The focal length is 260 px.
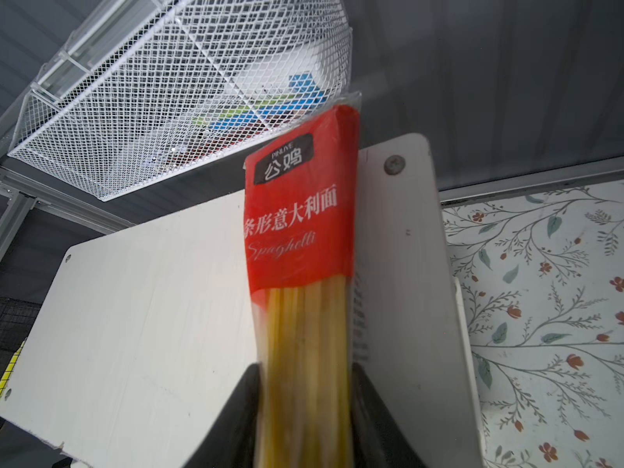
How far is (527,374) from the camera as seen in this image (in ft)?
1.16

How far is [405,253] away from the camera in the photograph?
132 mm

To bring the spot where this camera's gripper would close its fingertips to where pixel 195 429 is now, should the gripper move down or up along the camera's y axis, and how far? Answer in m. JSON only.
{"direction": "down", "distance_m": 0.062}

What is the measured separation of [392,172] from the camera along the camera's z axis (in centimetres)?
15.3

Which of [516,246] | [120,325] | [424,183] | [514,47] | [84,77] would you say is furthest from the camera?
[516,246]

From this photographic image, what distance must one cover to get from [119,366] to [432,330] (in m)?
0.25

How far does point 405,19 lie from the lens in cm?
26.0

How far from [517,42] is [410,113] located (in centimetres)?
12.1

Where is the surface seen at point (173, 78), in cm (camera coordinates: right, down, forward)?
(-10.5, -11.1, 19.3)

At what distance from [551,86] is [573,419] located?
1.204ft

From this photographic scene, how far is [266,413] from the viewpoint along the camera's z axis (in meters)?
0.08

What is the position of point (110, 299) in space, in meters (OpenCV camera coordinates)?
(-0.210, 0.064, 0.267)

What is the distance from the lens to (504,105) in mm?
337

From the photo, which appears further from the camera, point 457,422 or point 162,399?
point 162,399

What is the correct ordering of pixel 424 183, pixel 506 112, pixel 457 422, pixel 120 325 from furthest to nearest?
pixel 506 112, pixel 120 325, pixel 424 183, pixel 457 422

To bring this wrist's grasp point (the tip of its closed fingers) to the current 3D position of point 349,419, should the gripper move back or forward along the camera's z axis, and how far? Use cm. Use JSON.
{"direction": "back", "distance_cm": 2.0}

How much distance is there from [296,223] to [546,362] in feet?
1.36

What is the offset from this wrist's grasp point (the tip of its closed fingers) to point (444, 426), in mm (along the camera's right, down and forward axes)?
(53, 19, 6)

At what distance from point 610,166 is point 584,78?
17.9 cm

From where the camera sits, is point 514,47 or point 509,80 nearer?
point 514,47

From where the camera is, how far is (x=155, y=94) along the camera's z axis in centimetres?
21.2

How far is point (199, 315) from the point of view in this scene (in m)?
0.19

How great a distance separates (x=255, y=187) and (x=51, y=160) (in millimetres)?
307

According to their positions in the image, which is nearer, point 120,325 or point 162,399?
point 162,399

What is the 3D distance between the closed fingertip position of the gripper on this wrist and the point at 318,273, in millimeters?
35

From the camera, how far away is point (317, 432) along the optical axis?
74 millimetres

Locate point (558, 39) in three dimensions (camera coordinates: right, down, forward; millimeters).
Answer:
(249, -183, 267)
